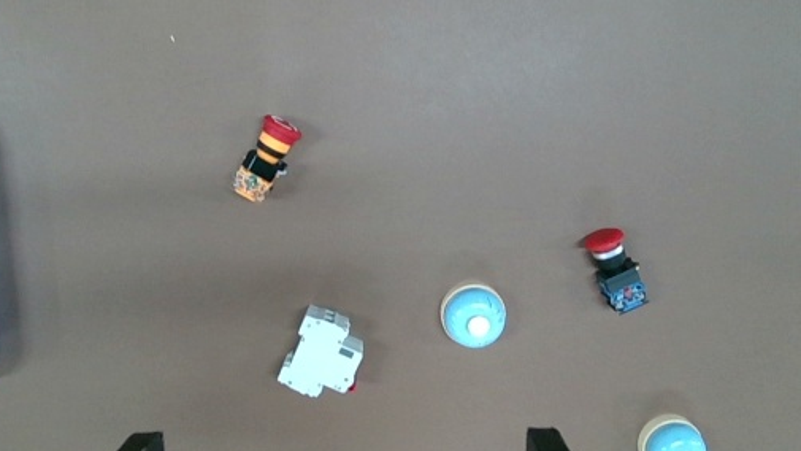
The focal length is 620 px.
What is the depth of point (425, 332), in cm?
62.3
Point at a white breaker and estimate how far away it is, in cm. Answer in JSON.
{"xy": [321, 354], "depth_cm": 58.9}
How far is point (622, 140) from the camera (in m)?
0.590
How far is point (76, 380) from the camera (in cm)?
62.8
